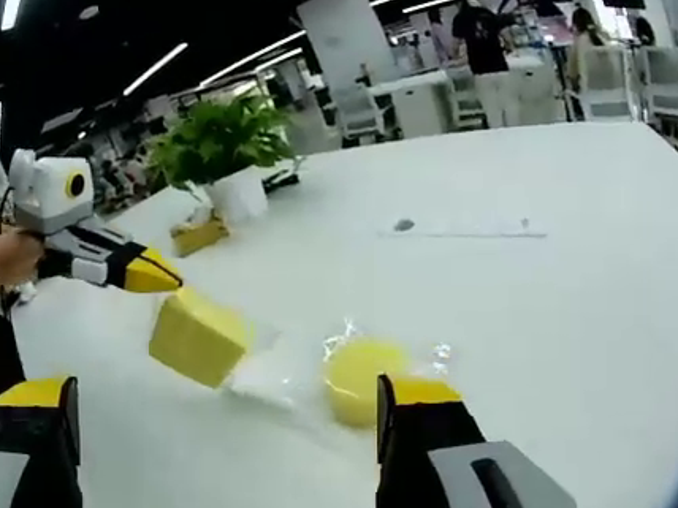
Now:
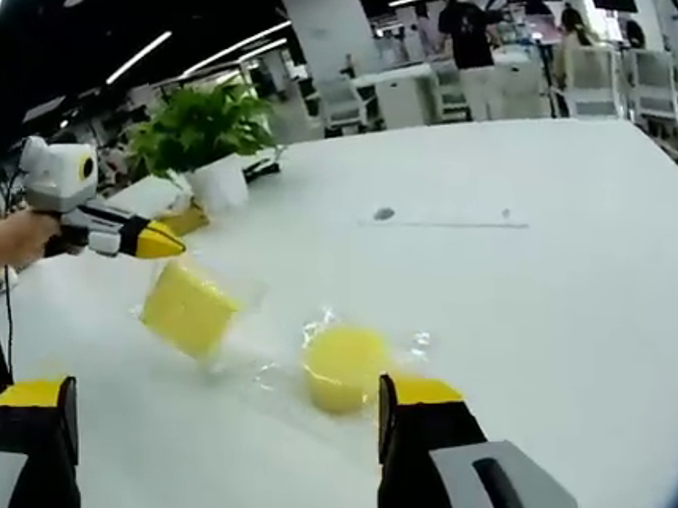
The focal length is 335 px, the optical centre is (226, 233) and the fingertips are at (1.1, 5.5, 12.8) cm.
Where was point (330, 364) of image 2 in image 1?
[350, 377]
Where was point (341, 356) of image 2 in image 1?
[361, 369]
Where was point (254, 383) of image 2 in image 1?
[269, 398]
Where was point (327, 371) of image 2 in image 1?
[347, 384]
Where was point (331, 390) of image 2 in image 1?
[354, 404]
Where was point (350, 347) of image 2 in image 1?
[371, 360]
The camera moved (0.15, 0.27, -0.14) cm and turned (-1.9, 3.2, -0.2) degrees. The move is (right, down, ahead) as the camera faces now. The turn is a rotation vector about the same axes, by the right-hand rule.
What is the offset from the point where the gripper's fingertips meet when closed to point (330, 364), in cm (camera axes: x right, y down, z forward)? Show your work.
In image 1: (350, 377)
Lens distortion: too large to triangulate
Depth ≈ 25.9 cm
Right of the camera ≈ 8.8 cm
Down from the camera ≈ 11.1 cm
Offset = (right, down, depth) - fingertips = (8.8, 11.1, 25.9) - (1.1, 5.5, 12.8) = (7.7, 5.6, 13.1) cm
Between the fingers? no
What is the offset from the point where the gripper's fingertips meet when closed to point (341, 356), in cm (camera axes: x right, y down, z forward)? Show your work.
In image 1: (361, 369)
Lens distortion: too large to triangulate
Depth ≈ 25.9 cm
Right of the camera ≈ 9.7 cm
Down from the camera ≈ 10.5 cm
Offset = (right, down, depth) - fingertips = (9.7, 10.5, 25.9) - (1.1, 5.5, 12.8) = (8.6, 5.0, 13.1) cm
Between the fingers? no
